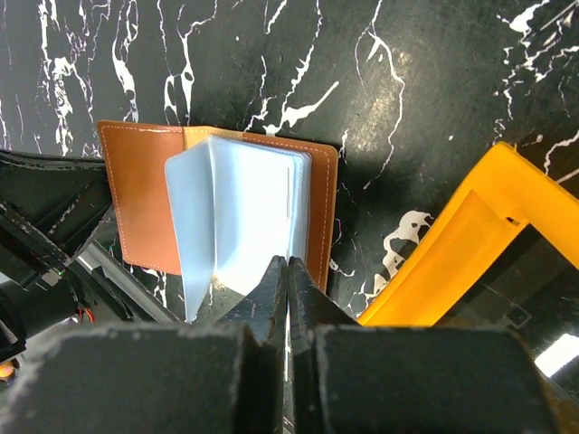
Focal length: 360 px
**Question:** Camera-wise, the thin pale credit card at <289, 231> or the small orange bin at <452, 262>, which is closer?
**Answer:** That would be the small orange bin.

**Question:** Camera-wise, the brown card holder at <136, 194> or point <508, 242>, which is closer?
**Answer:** That would be point <508, 242>.

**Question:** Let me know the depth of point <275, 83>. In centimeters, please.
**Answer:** I'd say 17.9 cm.

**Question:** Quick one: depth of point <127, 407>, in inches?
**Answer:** 1.2 in.

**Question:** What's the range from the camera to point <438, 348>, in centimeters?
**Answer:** 3.3 cm.

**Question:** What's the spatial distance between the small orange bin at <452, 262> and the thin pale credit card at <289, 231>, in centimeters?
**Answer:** Somewhere around 8.6 cm.

